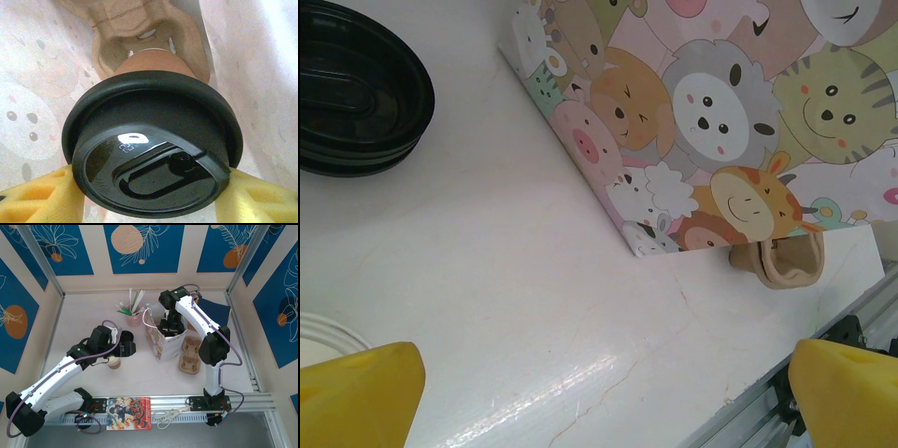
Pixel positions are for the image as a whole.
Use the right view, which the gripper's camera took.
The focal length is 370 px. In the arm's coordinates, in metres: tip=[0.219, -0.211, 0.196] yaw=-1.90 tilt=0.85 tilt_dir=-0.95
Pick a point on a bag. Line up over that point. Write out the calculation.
Bag: at (721, 122)
Where the gripper would land: (457, 324)
Gap right in the image ~ 0.095 m
Gap up in the image ~ 0.106 m
Image right, in the arm's axes = (cos(yaw), sin(yaw)) = (cos(-1.90), sin(-1.90)) = (-0.323, -0.946)
Image up, in the arm's axes = (-sin(yaw), cos(yaw)) = (0.946, -0.323)
Move = gap right * image right + gap up * image up = 0.095 * (-0.323, -0.946) + 0.106 * (0.946, -0.323) = (0.070, -0.124) m
Goal = tip + move = (0.219, -0.211) + (0.070, -0.124) = (0.289, -0.335) m
Length of the move = sqrt(0.070**2 + (-0.124)**2) = 0.142 m
Lined up before moving (within 0.02 m)? 0.142 >= 0.02, so no
